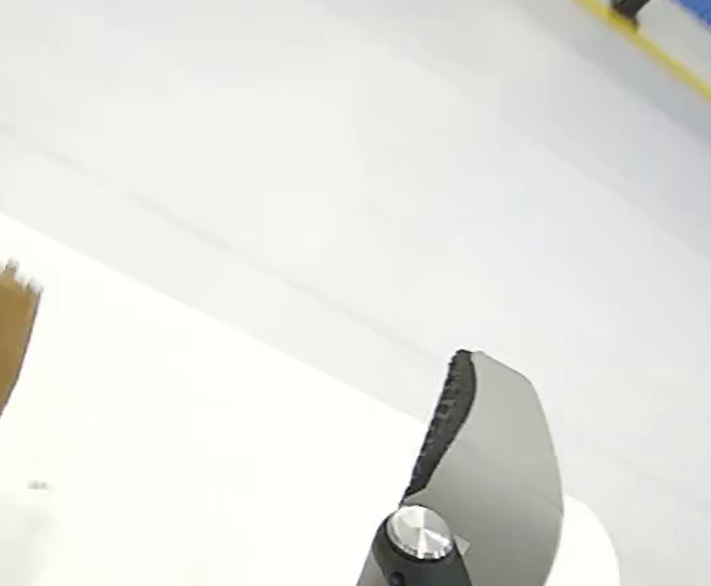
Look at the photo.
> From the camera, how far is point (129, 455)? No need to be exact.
36 centimeters.
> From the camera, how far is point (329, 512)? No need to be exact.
41 centimeters.
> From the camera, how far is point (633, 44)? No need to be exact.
272 centimeters.
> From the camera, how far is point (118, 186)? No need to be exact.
124 centimeters.
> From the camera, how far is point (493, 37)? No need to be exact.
222 centimeters.
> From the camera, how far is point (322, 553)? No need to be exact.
40 centimeters.
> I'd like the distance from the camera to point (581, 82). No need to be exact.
238 centimeters.
